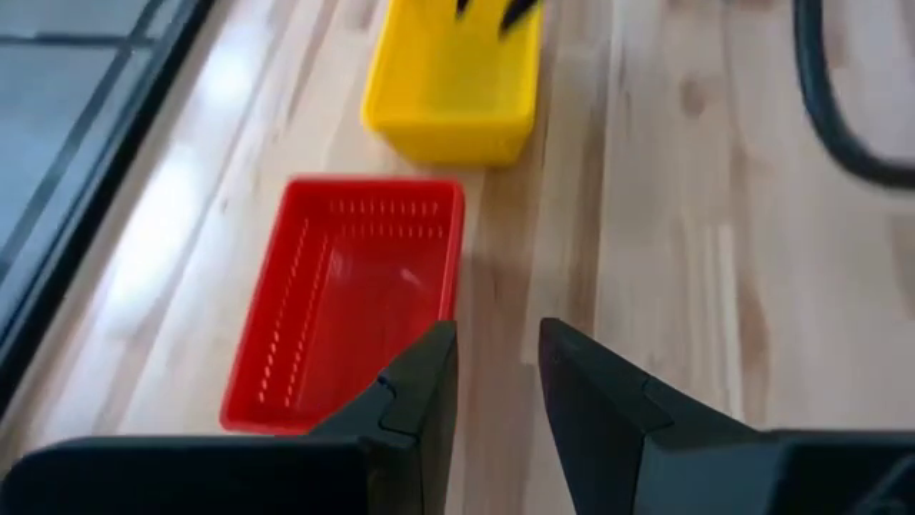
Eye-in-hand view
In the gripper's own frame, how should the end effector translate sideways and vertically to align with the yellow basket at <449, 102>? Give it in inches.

Move 0.8 in left and 1.9 in up.

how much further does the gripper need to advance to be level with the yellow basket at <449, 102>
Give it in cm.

Around 31.5 cm to go.

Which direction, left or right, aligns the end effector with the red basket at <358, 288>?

Left, no doubt.

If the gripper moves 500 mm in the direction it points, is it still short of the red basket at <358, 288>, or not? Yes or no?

no

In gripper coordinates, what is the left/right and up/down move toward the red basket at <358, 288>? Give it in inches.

Shift 3.3 in left and 2.9 in down.

